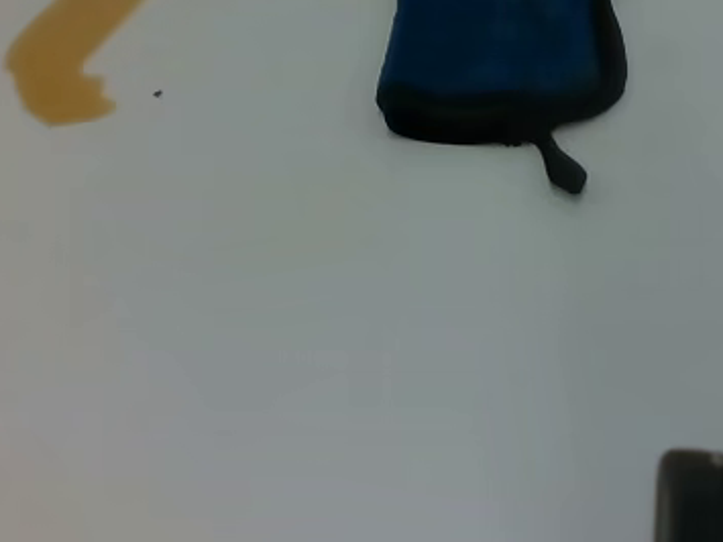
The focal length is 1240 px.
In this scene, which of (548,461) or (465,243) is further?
(465,243)

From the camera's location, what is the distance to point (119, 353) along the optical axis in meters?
0.53

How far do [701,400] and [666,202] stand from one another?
3.72 inches

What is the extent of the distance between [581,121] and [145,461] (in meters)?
0.24

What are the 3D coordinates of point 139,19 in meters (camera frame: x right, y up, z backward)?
(-0.111, 0.126, -0.627)

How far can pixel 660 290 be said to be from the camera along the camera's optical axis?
51.8cm

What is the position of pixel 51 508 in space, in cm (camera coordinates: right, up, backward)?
(-11.9, -9.2, -50.2)

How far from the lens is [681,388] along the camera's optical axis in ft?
1.62

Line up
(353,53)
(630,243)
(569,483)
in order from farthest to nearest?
(353,53) > (630,243) > (569,483)

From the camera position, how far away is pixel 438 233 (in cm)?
54.4

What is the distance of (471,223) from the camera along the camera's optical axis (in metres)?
0.55

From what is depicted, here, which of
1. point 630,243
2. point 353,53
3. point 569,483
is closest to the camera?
point 569,483

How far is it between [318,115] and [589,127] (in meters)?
0.13

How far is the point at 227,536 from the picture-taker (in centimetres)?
48.8

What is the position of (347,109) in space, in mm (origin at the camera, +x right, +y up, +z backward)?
(-7, 77, -585)

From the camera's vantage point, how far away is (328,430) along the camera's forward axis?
1.654ft

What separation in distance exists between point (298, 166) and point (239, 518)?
0.17 m

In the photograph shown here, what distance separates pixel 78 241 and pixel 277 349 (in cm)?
10.8

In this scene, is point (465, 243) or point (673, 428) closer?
point (673, 428)

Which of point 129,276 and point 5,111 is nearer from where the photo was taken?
point 129,276

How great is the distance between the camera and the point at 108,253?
1.832ft

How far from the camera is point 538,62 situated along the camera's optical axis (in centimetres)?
57.3

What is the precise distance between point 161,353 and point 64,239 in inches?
3.02
